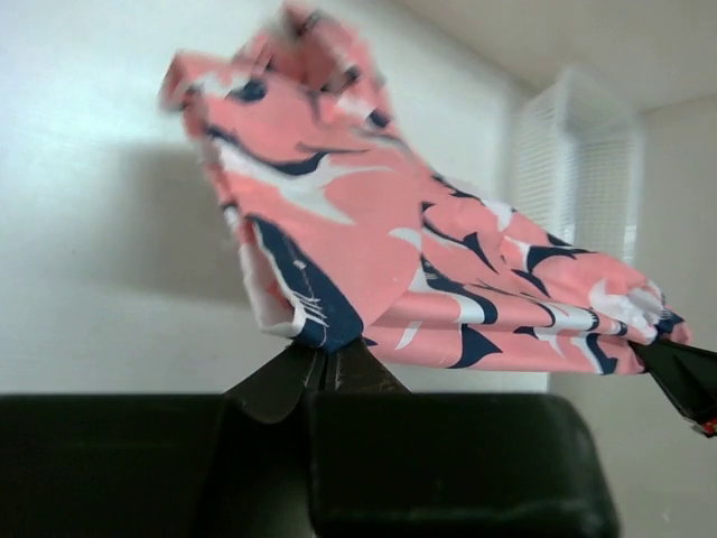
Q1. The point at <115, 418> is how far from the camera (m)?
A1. approximately 0.03 meters

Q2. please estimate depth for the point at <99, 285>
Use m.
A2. approximately 0.42 meters

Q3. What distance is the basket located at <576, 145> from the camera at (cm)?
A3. approximately 85 centimeters

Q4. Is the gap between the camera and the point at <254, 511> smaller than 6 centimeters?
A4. yep

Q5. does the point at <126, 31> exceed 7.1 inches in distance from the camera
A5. yep

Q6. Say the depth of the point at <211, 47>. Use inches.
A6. approximately 18 inches

